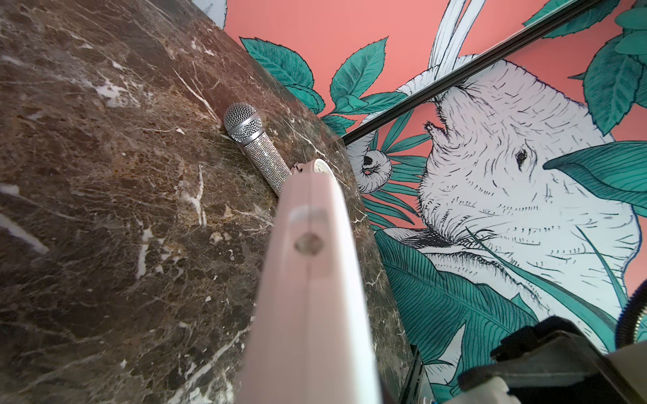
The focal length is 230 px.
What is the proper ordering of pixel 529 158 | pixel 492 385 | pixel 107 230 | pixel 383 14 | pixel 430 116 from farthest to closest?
pixel 430 116 > pixel 529 158 > pixel 383 14 > pixel 107 230 > pixel 492 385

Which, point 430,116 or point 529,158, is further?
point 430,116

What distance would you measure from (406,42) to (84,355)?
2.599ft

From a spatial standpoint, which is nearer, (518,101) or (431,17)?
(431,17)

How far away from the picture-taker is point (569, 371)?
0.131 meters

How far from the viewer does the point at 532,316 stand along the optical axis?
0.600 metres

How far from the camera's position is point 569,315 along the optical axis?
0.566 metres

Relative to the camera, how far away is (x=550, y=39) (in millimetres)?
668

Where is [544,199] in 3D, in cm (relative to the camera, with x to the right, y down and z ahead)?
(62.5, 1.2, 62.2)

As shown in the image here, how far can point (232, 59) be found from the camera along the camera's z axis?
415 millimetres

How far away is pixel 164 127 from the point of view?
0.809 feet

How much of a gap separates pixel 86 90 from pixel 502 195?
891 mm

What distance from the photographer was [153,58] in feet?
0.877

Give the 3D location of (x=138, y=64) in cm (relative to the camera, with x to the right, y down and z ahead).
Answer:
(-19.4, -13.3, 24.7)

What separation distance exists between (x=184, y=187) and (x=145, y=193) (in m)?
0.039

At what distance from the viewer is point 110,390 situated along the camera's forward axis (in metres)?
0.145

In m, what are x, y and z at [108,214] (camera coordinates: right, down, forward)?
(-0.163, 0.015, 0.177)

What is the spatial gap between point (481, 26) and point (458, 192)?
17.70 inches

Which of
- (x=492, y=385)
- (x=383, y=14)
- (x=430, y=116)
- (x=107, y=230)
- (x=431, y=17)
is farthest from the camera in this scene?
(x=430, y=116)

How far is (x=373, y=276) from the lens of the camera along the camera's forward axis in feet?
2.056

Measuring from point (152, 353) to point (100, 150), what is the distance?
157mm

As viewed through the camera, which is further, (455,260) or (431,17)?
(455,260)

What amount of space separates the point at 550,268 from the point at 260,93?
0.830 metres
